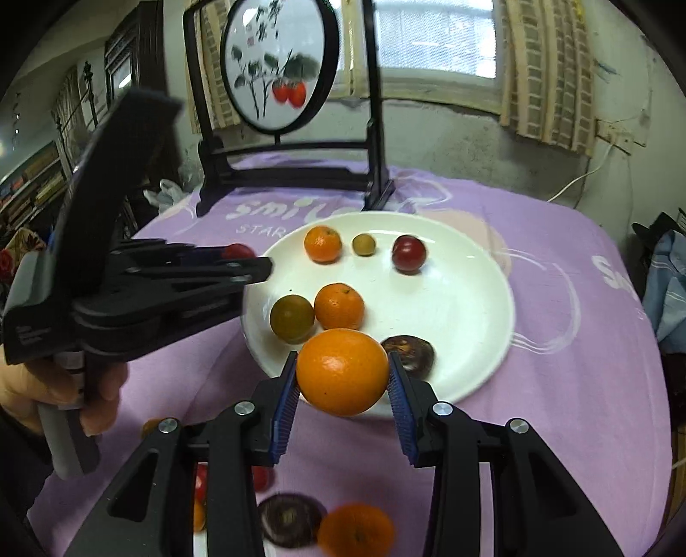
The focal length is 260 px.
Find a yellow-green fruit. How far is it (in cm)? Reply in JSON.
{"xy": [291, 318], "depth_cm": 20.9}
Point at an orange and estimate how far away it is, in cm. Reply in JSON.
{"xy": [341, 366], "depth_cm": 9.7}
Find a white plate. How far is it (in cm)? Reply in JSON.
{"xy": [455, 304], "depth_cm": 24.5}
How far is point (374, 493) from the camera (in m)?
0.140
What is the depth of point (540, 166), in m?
0.682
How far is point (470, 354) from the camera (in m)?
0.199
